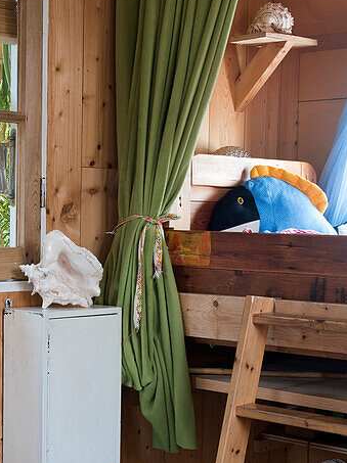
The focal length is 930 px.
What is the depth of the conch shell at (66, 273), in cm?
264.5
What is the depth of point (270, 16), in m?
3.311
